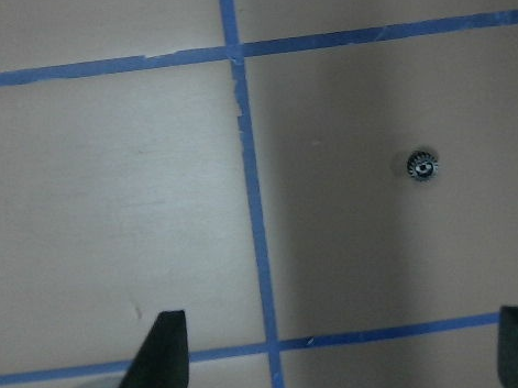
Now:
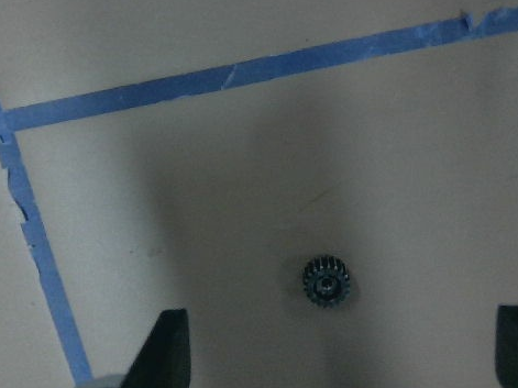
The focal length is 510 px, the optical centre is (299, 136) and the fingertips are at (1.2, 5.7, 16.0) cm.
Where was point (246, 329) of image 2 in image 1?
[367, 194]
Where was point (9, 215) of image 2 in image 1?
[232, 110]
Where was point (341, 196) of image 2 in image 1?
[438, 114]
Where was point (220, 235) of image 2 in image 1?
[359, 132]
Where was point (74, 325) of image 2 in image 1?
[258, 186]
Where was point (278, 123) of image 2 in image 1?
[405, 65]
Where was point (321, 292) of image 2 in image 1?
[419, 172]
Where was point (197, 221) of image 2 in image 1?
[346, 123]
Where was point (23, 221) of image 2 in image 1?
[239, 114]
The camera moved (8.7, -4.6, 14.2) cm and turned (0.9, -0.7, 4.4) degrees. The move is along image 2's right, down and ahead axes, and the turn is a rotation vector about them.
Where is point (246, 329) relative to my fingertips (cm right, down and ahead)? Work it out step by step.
In image 1: (367, 194)
Lens distortion: small
Corrected for the turn = (367, 194) rotated by (-0.9, 0.7, -4.4) degrees = (378, 197)
Parallax in x = 378 - 246 = 132 px
Pixels from centre = 378 - 299 = 79 px
Depth = (focal length · move right - pixels from centre · move ahead) / parallax = (510 · 8.7 - 79 · 14.2) / 132 = (4437 - 1121.8) / 132 = 3315.2 / 132 = 25.1 cm
Right of the camera = (x - centre x) · depth / focal length = (246 - 299) · 25.1 / 510 = -2.6 cm
Down from the camera = (y - centre y) · depth / focal length = (329 - 136) · 25.1 / 510 = 9.5 cm
From the fingertips = (right, down, depth) - fingertips = (-2.6, 9.5, 25.1) - (1.2, 5.7, 16.0) = (-3.8, 3.8, 9.1) cm
Is that point where the fingertips would close? no
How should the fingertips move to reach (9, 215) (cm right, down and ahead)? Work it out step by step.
In image 1: (232, 110)
Lens distortion: small
Corrected for the turn = (232, 110) rotated by (-0.9, 0.7, -4.4) degrees = (237, 123)
Parallax in x = 237 - 9 = 228 px
Pixels from centre = 237 - 299 = -62 px
Depth = (focal length · move right - pixels from centre · move ahead) / parallax = (510 · 8.7 - (-62) · 14.2) / 228 = (4437 - (-880.4)) / 228 = 5317.4 / 228 = 23.3 cm
Right of the camera = (x - centre x) · depth / focal length = (9 - 299) · 23.3 / 510 = -13.2 cm
Down from the camera = (y - centre y) · depth / focal length = (215 - 136) · 23.3 / 510 = 3.6 cm
From the fingertips = (right, down, depth) - fingertips = (-13.2, 3.6, 23.3) - (1.2, 5.7, 16.0) = (-14.4, -2.1, 7.3) cm
Is that point where the fingertips would close? no
